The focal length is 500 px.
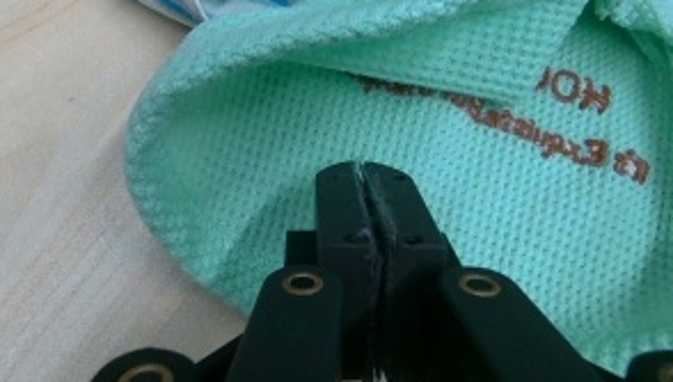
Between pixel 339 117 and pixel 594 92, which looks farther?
pixel 594 92

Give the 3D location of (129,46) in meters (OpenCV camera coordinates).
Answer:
(-0.052, -0.036, 0.121)

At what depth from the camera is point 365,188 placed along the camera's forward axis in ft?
0.305

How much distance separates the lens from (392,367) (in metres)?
0.079

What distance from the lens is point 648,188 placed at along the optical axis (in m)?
0.127

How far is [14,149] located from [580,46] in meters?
0.146

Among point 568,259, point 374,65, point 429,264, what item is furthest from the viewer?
point 568,259

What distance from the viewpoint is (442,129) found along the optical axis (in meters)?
0.125

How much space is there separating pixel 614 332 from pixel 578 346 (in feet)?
0.035

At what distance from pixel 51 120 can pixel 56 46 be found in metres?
0.020

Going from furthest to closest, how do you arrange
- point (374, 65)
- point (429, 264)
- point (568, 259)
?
point (568, 259)
point (374, 65)
point (429, 264)

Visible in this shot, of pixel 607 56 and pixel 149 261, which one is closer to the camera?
pixel 149 261

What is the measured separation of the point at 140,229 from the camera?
109 millimetres

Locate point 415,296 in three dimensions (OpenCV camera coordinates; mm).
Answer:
(12, 16, 77)

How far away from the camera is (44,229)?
106 millimetres

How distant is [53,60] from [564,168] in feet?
0.424

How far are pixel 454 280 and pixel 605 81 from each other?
9.4cm

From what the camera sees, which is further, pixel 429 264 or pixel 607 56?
pixel 607 56

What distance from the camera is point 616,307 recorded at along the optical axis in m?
0.118

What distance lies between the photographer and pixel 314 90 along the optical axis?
4.06 inches

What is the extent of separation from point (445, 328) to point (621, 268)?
0.075 m

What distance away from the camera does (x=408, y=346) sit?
0.078m

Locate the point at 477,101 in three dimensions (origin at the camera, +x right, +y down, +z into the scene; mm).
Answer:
(36, -23, 128)
